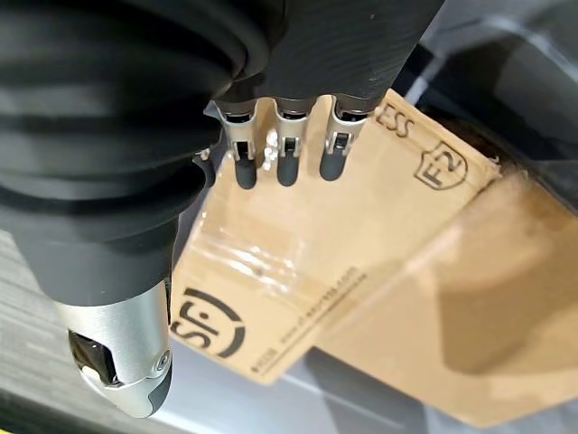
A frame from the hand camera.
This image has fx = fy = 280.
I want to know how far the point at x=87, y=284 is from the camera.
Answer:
2.6 inches
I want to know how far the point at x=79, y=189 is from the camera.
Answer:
2.0 inches
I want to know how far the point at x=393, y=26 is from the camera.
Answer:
2.7 inches
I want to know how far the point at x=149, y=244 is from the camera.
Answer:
2.7 inches
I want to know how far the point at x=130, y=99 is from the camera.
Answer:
1.8 inches
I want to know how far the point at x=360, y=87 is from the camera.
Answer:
3.7 inches
